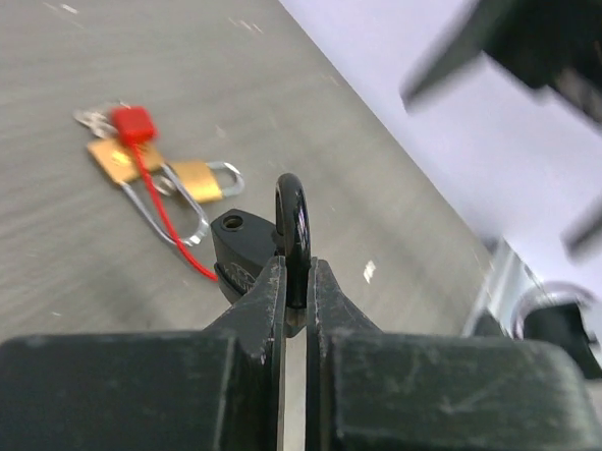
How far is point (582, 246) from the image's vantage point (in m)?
0.153

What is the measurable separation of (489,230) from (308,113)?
1.376 ft

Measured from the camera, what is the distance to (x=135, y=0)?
0.508 m

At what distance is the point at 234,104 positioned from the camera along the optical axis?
51.3 cm

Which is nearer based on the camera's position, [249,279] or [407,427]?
[407,427]

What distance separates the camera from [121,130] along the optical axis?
0.362 m

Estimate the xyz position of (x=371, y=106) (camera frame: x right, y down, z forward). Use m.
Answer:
(0.127, -0.215, 0.718)

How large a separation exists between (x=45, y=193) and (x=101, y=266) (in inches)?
3.03

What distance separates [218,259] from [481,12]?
16.2cm

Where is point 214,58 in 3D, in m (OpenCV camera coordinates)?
(-0.118, -0.227, 0.538)

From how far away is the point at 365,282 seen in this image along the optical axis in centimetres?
48.6

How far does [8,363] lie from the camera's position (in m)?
0.033

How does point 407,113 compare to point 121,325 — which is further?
point 407,113

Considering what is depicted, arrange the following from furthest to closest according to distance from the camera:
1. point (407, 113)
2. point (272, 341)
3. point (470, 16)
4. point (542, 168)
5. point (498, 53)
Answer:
point (407, 113) > point (542, 168) > point (498, 53) > point (470, 16) > point (272, 341)

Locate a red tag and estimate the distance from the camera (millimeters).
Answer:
(134,124), 370 millimeters

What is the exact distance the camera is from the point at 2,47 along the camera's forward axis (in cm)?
37.1

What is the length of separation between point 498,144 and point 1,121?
26.86 inches

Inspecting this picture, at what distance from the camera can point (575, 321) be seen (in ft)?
1.350
